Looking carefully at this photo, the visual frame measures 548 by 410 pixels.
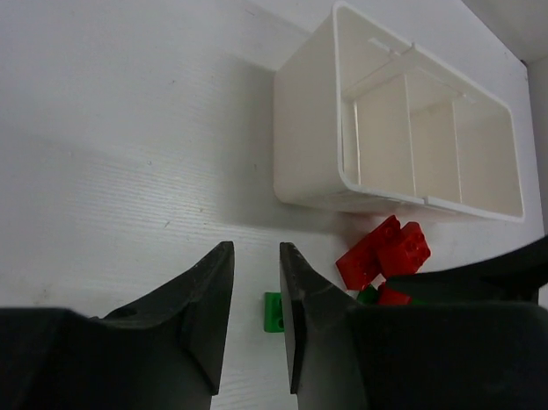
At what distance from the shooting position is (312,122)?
0.252m

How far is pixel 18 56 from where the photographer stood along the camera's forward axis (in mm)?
206

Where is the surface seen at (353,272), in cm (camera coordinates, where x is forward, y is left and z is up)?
(32.1, -7.4, -6.3)

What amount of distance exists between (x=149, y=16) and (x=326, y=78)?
14.3 centimetres

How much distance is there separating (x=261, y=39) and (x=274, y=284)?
0.737ft

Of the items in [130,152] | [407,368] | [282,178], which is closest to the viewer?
[407,368]

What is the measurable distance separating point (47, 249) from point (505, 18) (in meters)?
0.856

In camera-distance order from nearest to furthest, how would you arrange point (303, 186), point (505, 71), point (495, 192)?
point (303, 186), point (495, 192), point (505, 71)

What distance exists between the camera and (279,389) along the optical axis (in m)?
0.274

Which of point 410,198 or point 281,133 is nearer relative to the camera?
point 410,198

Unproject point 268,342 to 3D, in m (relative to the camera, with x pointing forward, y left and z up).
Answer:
(0.275, 0.004, -0.112)

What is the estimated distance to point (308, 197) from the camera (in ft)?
0.893

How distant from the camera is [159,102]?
254 mm

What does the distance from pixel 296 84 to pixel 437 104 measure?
195 mm

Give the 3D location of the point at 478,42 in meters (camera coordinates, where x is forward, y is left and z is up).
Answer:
(0.624, -0.371, 0.296)

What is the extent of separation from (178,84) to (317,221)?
16.9 centimetres

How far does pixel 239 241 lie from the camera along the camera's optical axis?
27.5 cm

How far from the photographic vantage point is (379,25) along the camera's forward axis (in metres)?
0.273

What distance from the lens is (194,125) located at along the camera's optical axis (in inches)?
10.54

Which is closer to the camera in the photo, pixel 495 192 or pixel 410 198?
pixel 410 198

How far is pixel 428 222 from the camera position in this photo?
0.437 m

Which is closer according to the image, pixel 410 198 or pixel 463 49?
pixel 410 198

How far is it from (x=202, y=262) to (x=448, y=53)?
0.585 metres
